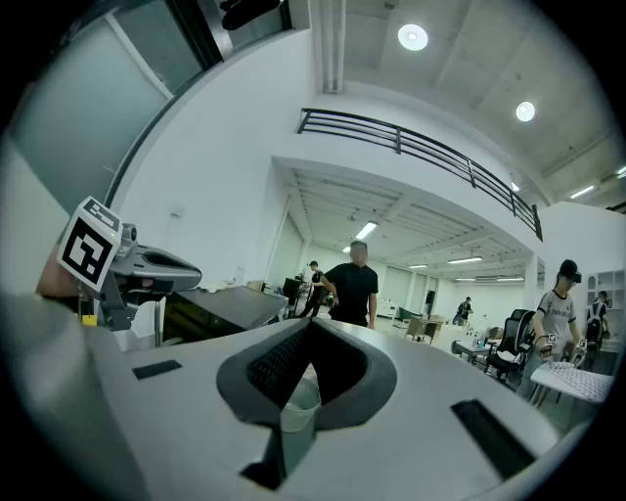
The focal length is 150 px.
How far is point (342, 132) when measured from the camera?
1930 mm

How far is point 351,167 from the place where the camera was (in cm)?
161.3

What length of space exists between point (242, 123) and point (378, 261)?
5797 millimetres

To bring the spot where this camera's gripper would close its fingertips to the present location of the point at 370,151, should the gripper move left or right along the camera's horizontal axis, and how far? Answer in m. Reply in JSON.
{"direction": "right", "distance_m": 0.760}

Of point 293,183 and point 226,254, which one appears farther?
point 293,183

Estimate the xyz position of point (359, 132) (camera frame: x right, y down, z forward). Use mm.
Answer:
(746, -1808, 1904)

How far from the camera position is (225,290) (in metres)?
0.820

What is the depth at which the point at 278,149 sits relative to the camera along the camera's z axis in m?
1.739

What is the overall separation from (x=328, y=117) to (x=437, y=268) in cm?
581.8

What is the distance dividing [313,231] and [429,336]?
5209mm

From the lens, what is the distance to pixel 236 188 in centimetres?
128.7

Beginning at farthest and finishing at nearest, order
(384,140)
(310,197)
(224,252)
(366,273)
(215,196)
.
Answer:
(310,197) > (384,140) > (366,273) > (224,252) > (215,196)

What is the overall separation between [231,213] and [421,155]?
2.780 metres

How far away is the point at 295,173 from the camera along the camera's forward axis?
2.429 meters

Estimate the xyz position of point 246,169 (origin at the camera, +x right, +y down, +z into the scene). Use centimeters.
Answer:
(-66.6, -80.8, 134.6)

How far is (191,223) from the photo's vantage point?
2.934ft

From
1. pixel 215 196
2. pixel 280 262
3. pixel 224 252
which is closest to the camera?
pixel 215 196

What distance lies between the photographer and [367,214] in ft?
10.319

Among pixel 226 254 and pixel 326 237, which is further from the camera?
pixel 326 237

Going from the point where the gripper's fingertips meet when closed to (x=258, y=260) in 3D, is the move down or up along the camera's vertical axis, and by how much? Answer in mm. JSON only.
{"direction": "down", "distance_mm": 145}

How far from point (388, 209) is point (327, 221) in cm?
195.2

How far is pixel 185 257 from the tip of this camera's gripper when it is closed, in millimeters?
1227

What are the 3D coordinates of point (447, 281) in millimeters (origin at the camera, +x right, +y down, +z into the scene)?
(5488, 1343, 4655)

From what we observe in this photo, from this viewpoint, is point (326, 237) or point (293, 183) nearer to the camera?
point (293, 183)

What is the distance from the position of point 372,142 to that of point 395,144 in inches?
15.38

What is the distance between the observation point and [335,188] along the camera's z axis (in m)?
2.552

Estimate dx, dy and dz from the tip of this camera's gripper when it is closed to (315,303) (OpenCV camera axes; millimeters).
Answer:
(100, 1353, 3481)
